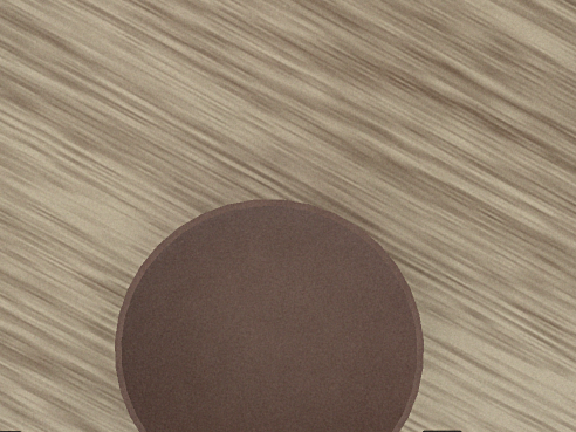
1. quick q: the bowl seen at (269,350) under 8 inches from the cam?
no
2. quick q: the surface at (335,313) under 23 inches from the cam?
yes
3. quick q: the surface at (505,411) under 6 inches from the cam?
no
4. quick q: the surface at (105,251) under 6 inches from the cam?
no
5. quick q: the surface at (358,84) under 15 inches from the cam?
yes
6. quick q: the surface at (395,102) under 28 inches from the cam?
yes
